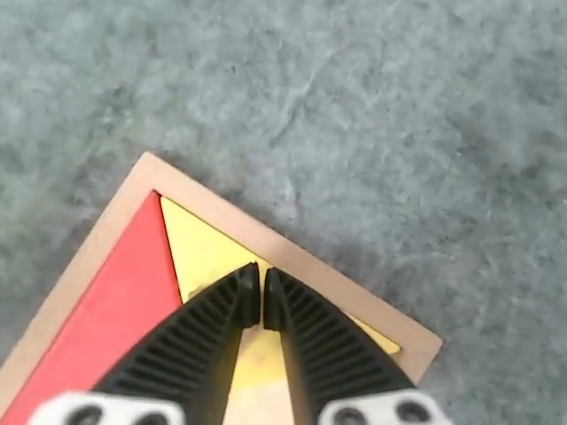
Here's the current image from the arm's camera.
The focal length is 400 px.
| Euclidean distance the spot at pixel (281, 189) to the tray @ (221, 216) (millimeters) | 24 |
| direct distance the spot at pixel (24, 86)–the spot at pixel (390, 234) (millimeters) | 139 |
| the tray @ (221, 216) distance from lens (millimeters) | 133 |
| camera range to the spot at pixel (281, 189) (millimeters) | 143 |
